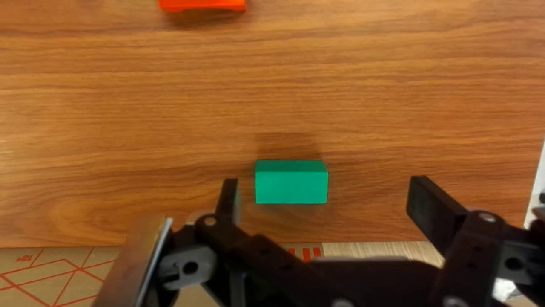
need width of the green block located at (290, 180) about 1.5 inches
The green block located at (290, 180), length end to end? about 2.4 inches
